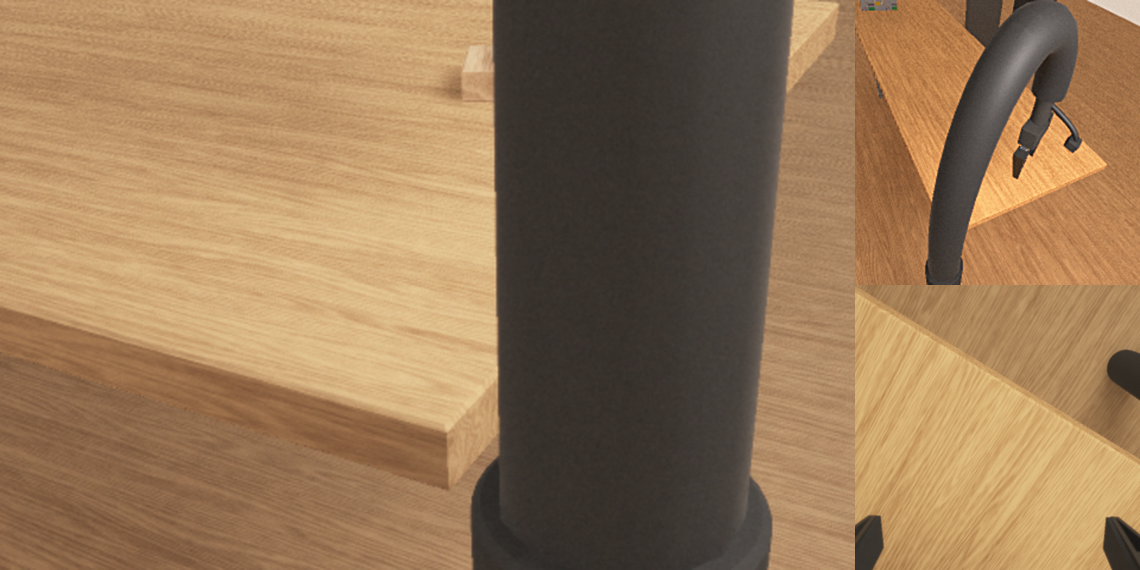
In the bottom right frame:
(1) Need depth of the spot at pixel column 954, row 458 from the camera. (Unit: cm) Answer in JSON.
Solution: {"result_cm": 30.0}
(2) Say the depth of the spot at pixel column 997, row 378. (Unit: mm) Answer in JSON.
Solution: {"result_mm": 282}
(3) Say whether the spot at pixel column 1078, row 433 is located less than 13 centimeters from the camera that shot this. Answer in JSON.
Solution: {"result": false}
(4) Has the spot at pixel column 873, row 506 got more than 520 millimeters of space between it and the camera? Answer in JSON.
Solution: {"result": false}
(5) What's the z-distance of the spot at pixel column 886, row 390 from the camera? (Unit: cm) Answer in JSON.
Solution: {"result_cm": 28.6}
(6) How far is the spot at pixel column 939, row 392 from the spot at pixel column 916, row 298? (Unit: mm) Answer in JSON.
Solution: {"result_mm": 716}
